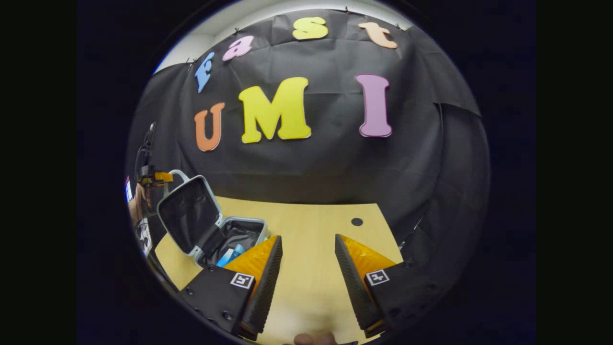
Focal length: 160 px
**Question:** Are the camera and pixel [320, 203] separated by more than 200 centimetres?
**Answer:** No.

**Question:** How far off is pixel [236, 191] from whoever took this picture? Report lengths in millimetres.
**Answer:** Looks like 914 millimetres.

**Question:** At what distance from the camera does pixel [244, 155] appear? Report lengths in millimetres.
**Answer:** Somewhere near 798 millimetres.

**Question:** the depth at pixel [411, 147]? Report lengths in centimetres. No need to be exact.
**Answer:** About 65 centimetres.

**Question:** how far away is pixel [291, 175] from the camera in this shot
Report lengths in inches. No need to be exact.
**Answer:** Around 32 inches.

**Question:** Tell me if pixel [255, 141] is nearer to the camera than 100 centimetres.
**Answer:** Yes.

